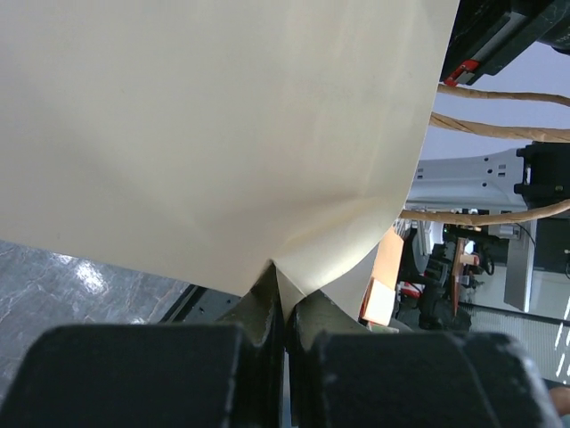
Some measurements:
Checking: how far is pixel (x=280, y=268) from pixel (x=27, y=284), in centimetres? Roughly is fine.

~26 centimetres

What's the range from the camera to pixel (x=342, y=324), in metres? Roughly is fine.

~0.08 metres

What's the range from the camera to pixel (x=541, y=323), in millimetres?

~3414 millimetres

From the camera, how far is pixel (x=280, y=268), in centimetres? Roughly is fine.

~12 centimetres

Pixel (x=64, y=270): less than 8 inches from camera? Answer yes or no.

no

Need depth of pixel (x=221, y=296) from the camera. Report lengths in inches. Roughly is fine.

~18 inches

